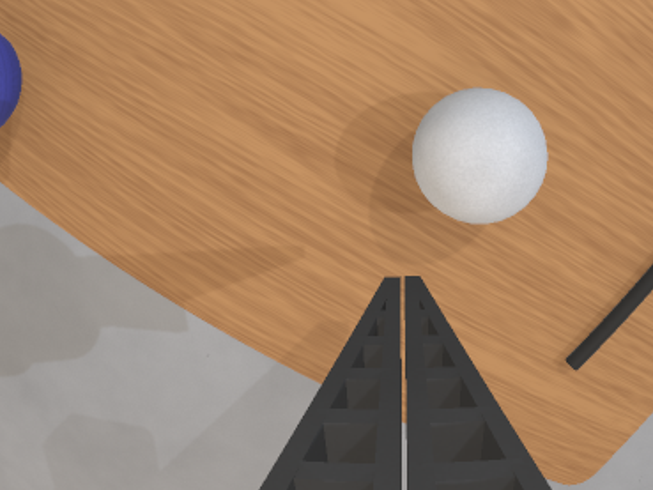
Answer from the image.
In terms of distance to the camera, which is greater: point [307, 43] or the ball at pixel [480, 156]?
point [307, 43]
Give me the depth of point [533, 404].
19.8cm
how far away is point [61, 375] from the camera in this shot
23.0cm
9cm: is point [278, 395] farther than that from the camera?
yes
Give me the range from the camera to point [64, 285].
21.0cm
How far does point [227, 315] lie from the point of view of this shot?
20.1cm
